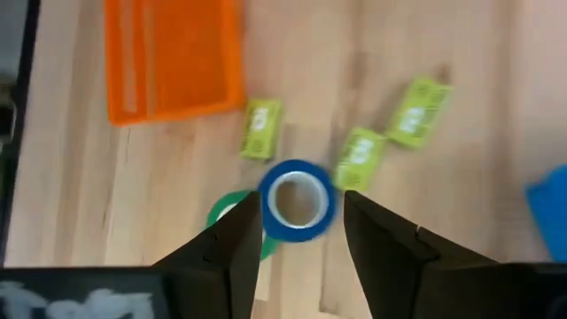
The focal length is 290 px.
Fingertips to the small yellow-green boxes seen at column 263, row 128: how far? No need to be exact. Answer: I estimate 15 cm.
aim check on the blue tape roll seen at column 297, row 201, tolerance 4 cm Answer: no
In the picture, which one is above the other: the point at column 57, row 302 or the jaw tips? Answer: The jaw tips appear above the point at column 57, row 302 in the picture.
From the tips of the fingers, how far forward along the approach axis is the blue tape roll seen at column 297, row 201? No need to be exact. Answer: Looks like 12 cm.
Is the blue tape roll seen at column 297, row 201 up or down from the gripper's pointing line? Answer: Move the gripper down.
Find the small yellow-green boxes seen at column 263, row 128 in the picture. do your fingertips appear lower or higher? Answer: The fingertips are lower in the picture.
